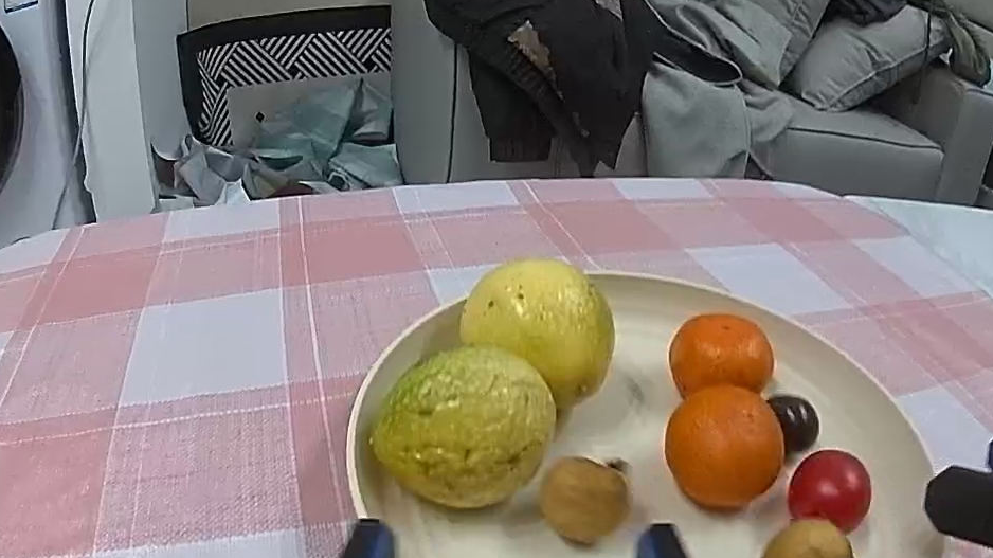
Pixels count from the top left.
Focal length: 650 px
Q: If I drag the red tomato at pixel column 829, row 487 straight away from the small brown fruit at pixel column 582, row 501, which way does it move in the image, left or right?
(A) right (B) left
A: A
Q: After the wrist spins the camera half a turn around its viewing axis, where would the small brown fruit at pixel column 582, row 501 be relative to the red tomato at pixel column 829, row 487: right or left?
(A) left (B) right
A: B
